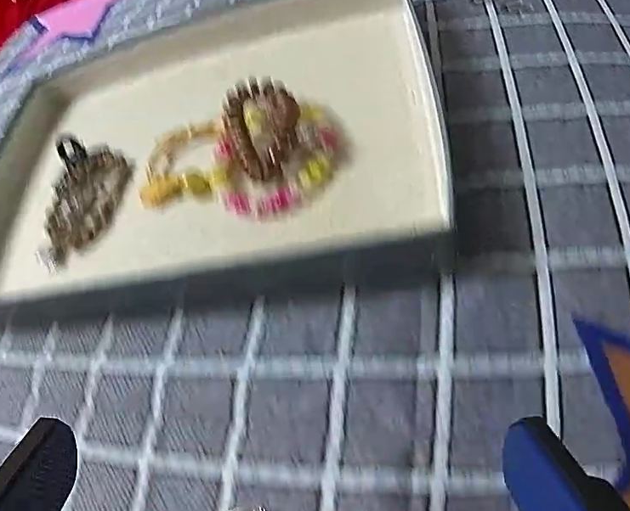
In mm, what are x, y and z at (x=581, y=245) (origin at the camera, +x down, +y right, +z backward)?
(-5, 108, -194)

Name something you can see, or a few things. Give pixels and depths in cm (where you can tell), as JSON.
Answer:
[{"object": "shallow cream-lined tray", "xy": [199, 284], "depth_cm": 21.0}, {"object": "yellow bracelet", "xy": [172, 181]}, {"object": "black clip", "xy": [85, 198], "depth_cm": 28.6}]

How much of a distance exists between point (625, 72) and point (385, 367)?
20.8 cm

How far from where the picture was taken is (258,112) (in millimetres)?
261

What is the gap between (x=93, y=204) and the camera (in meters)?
0.283

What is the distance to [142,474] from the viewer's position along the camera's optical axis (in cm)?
19.3

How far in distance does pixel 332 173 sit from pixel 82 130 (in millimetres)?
207

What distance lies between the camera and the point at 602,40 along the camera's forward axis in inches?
10.02

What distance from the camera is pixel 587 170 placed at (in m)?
0.212

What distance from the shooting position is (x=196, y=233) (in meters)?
0.253

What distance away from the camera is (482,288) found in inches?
7.75

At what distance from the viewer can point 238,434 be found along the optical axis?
192mm

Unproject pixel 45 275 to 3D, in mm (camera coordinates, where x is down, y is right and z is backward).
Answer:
(10, -155, -274)

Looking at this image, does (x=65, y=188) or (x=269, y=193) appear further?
(x=65, y=188)

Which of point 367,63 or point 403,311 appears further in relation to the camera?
point 367,63

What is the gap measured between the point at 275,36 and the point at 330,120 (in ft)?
0.346

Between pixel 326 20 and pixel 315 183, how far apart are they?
0.145 m

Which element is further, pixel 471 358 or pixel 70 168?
pixel 70 168
